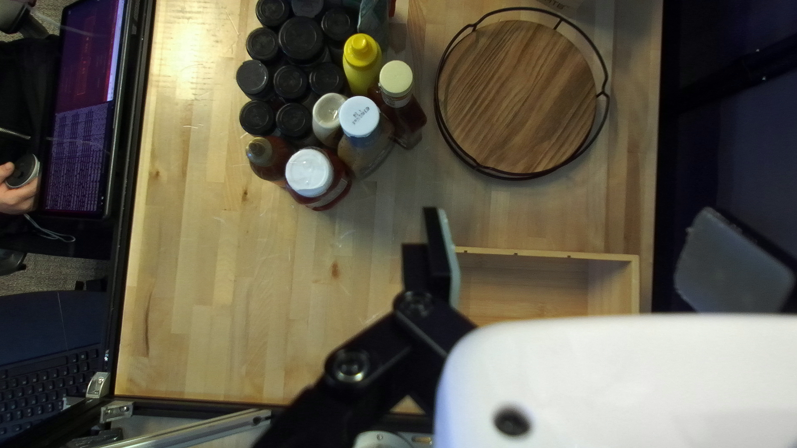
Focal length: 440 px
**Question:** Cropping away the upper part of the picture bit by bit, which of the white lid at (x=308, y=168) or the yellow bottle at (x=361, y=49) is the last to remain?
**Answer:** the white lid

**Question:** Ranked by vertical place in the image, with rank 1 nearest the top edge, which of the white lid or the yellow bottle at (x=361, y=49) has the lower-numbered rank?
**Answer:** the yellow bottle

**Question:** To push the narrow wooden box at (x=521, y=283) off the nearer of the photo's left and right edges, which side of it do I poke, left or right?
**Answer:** left

